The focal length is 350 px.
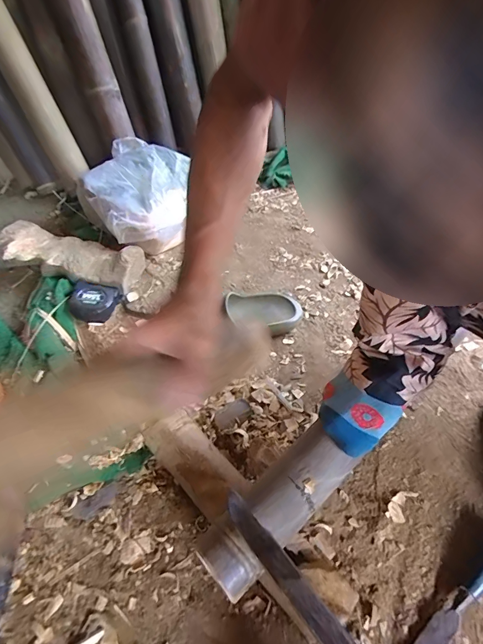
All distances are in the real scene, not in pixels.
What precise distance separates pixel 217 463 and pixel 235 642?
18.8 cm

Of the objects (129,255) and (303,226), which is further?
(303,226)

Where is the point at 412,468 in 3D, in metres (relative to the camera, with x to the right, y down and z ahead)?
(0.249, 0.213, 0.516)

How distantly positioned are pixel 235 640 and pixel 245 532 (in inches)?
5.65

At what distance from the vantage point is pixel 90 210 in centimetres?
87.1

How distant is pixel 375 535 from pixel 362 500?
0.138ft

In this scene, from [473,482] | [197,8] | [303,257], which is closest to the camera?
[473,482]

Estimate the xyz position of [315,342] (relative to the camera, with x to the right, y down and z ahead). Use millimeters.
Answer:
(139, 39, 666)

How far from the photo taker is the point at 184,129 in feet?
3.679

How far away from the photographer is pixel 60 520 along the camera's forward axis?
448mm

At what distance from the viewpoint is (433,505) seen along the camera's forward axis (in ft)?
1.588

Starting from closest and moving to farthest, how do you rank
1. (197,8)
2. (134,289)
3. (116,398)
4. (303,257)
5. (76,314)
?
(116,398) < (76,314) < (134,289) < (303,257) < (197,8)

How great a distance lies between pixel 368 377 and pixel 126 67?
3.526 ft

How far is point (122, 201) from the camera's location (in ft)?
2.468

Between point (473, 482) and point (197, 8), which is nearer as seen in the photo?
point (473, 482)

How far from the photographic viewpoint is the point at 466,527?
468 millimetres

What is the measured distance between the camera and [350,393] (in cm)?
45.2

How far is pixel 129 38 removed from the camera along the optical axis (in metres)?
0.975

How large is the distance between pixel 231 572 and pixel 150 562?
0.136 meters

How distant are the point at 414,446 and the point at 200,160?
499 millimetres

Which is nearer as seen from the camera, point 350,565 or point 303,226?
point 350,565

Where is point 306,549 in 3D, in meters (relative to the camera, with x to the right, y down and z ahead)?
(0.080, 0.282, 0.435)

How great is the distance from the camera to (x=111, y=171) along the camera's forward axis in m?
0.814
